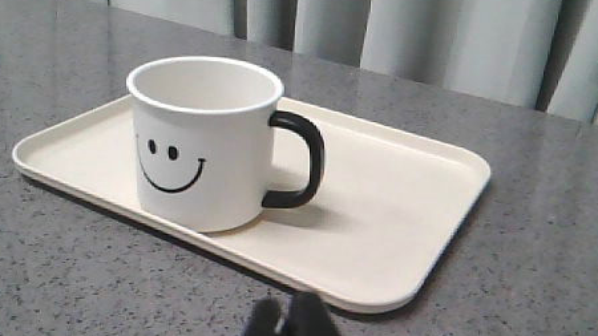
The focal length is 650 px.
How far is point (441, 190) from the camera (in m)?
0.479
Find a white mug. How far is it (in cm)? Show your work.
Location: (206, 116)
Opposite edges: (136, 150), (319, 131)
Span in pixels = √((319 - 136)² + (150 - 131)²) = 184 px
Real span ≈ 11.0 cm
Depth = focal length · real span / span in pixels = 650 · 11.0 / 184 = 38.9 cm
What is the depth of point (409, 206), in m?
0.455
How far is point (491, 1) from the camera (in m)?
0.633
